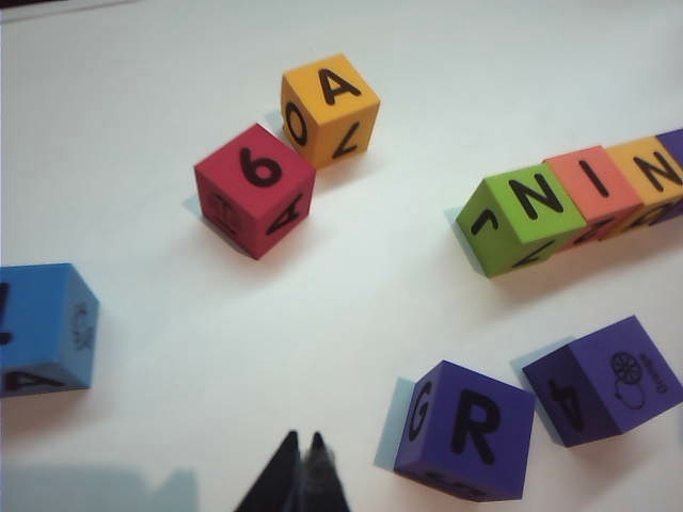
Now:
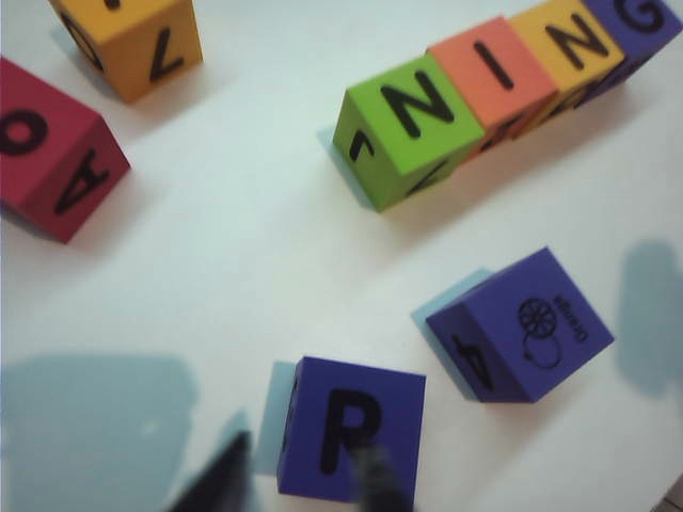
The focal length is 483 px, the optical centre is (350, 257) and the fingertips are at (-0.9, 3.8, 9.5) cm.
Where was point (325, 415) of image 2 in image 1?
[457, 409]
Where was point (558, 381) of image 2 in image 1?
[643, 420]
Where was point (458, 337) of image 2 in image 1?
[554, 381]
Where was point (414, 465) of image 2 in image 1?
[524, 464]
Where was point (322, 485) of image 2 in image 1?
[452, 462]
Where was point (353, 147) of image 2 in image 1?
[477, 223]
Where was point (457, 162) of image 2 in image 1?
[555, 249]
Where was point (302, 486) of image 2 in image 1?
[436, 460]
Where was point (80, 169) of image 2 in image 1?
[290, 205]
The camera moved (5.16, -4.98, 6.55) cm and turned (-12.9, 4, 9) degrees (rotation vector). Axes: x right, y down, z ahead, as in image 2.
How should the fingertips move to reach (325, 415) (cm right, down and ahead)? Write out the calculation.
Match in image 1: (457, 409)
Lens distortion: small
Corrected for the turn = (457, 409) rotated by (12.9, -4, -9) degrees = (432, 280)
Disparity in y = 280 - 415 = -135 px
Pixels from centre = 280 - 257 = 23 px
Depth = (focal length × move down - pixels from centre × move ahead) / disparity = (483 × (-4.98) - 23 × 6.55) / (-135) = (-2405.34 - 150.65) / (-135) = -2555.99 / (-135) = 18.9 cm
Right of the camera = (x - centre x) × depth / focal length = (325 - 350) × 18.9 / 483 = -1.0 cm
Down from the camera = (y - centre y) × depth / focal length = (415 - 257) × 18.9 / 483 = 6.2 cm
From the fingertips = (right, down, depth) - fingertips = (-1.0, 6.2, 18.9) - (-0.9, 3.8, 9.5) = (-0.1, 2.4, 9.4) cm
Between the fingers? no
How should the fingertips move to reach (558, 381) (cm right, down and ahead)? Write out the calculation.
Match in image 1: (643, 420)
Lens distortion: small
Corrected for the turn = (643, 420) rotated by (12.9, -4, -9) degrees = (601, 261)
Disparity in y = 261 - 381 = -120 px
Pixels from centre = 261 - 257 = 4 px
Depth = (focal length × move down - pixels from centre × move ahead) / disparity = (483 × (-4.98) - 4 × 6.55) / (-120) = (-2405.34 - 26.2) / (-120) = -2431.54 / (-120) = 20.3 cm
Right of the camera = (x - centre x) × depth / focal length = (558 - 350) × 20.3 / 483 = 8.7 cm
Down from the camera = (y - centre y) × depth / focal length = (381 - 257) × 20.3 / 483 = 5.2 cm
From the fingertips = (right, down, depth) - fingertips = (8.7, 5.2, 20.3) - (-0.9, 3.8, 9.5) = (9.6, 1.4, 10.8) cm
Between the fingers? no
